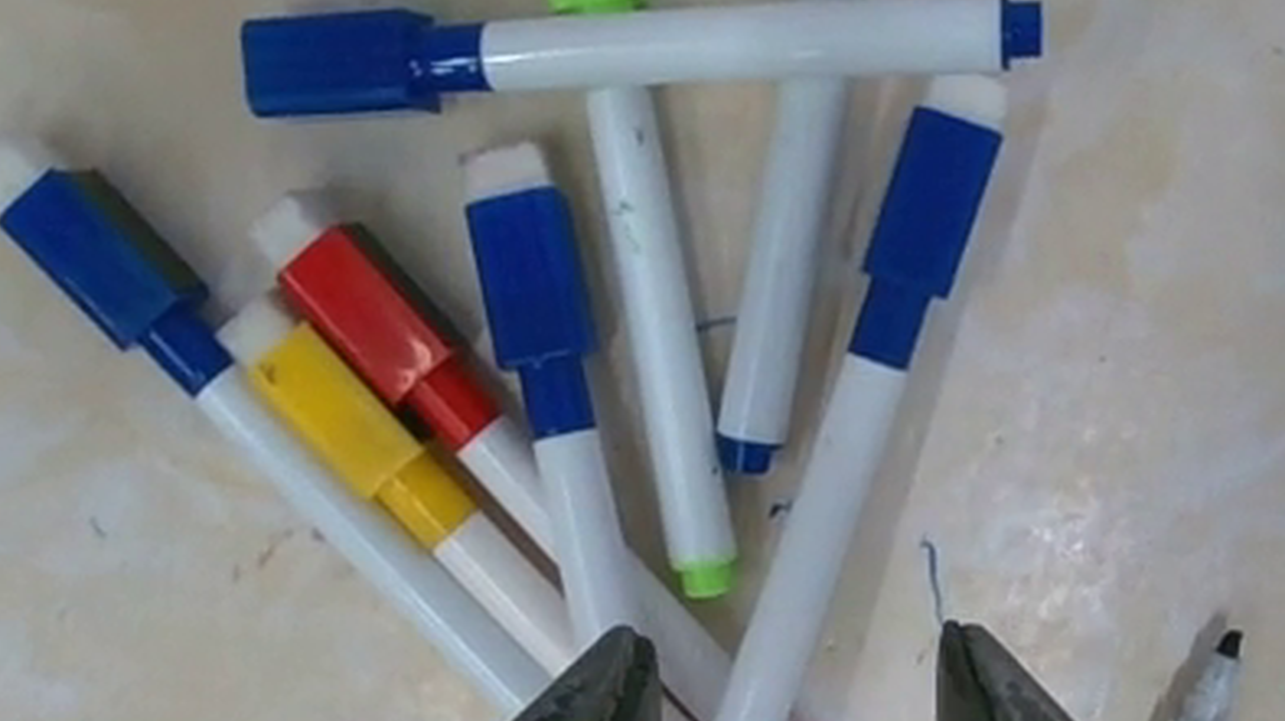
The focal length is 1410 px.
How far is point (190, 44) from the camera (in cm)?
19.4
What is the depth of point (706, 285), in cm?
20.3
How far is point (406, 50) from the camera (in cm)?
18.1
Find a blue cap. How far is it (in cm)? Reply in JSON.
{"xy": [360, 63], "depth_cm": 18.2}
